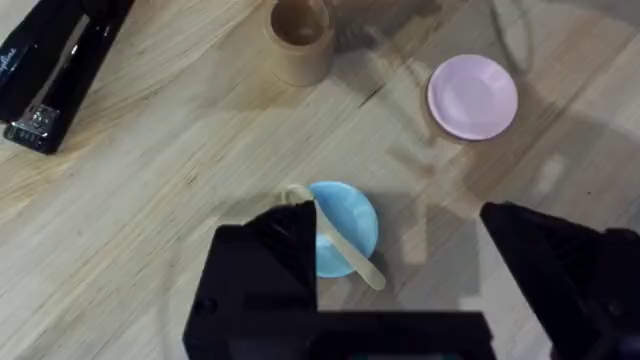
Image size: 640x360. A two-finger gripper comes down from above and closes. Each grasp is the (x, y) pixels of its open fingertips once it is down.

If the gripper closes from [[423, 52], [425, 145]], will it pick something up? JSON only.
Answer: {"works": false, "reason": "slips"}

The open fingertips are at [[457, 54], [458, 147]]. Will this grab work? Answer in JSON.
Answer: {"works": true}

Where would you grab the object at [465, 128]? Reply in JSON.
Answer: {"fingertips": [[432, 66], [504, 135]]}

